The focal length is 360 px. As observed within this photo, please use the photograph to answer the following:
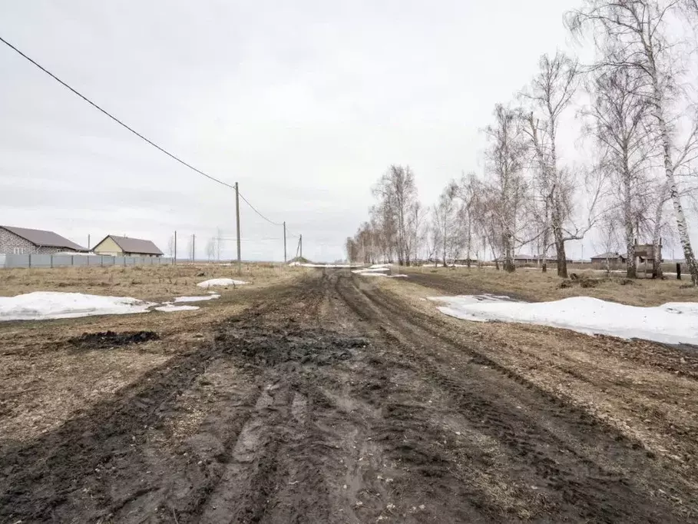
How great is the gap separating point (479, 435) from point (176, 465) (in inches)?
100

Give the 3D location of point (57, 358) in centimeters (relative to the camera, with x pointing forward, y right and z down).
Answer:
(554, -468, 155)

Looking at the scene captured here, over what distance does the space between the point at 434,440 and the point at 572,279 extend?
17721 mm

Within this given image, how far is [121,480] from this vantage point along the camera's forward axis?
8.07 feet

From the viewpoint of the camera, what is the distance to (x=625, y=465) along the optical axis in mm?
2840

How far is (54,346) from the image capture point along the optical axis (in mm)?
6299

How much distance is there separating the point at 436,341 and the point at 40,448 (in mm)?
5959

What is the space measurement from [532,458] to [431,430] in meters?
0.82

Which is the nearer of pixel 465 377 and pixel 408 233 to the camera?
pixel 465 377

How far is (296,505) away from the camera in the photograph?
223cm

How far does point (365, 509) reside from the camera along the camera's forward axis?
220 centimetres

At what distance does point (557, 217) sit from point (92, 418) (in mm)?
22498

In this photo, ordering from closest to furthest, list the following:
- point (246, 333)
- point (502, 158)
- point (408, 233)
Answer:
point (246, 333)
point (502, 158)
point (408, 233)

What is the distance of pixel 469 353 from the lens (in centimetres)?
617

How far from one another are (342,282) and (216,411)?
19586 millimetres

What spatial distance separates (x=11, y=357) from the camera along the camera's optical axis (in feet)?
18.1

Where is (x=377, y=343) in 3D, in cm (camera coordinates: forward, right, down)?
(684, 54, 157)

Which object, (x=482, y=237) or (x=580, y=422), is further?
(x=482, y=237)

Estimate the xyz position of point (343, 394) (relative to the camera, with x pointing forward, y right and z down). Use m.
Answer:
(4.27, -0.07, 1.59)

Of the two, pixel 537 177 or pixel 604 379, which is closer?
pixel 604 379

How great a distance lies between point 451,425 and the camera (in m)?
3.42

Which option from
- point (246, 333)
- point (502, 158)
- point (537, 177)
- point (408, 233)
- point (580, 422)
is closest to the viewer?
point (580, 422)

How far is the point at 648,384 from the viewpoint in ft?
15.7
